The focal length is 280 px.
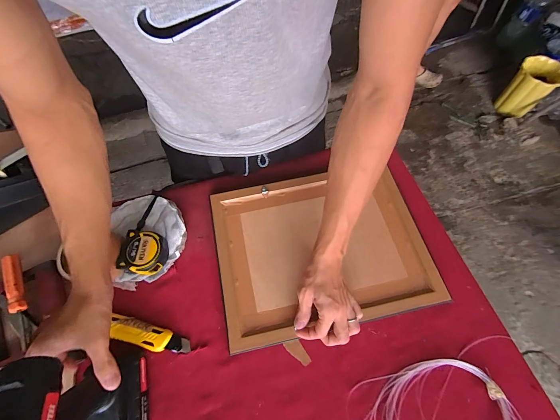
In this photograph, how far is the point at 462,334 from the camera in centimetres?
41.6

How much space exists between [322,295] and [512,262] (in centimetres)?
133.6

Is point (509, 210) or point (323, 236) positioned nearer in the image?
point (323, 236)

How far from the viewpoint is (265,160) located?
500mm

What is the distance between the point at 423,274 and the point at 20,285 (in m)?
0.625

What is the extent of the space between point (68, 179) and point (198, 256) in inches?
8.89

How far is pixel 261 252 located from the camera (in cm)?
47.8

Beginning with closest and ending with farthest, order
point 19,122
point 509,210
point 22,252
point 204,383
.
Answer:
point 19,122 < point 204,383 < point 22,252 < point 509,210

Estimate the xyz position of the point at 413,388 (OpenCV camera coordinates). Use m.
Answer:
(0.187, 0.251, 0.388)

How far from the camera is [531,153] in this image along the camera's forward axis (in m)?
1.611

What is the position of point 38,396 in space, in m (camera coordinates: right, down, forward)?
(-0.206, 0.159, 0.235)

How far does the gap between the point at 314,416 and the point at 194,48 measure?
45.6 cm

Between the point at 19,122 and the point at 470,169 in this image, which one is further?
the point at 470,169

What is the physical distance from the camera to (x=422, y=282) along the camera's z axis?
0.445 meters

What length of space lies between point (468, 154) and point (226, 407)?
5.696ft

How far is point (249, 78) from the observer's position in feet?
0.848

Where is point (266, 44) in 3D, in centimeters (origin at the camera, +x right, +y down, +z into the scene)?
(-1.1, -13.2, 22.0)

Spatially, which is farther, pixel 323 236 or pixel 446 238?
pixel 446 238

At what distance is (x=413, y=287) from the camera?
0.444m

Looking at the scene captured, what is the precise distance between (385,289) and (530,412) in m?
0.231

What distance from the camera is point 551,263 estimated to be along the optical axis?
130.4 cm

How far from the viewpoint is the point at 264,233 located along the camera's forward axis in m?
0.495

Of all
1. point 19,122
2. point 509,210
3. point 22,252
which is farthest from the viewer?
point 509,210
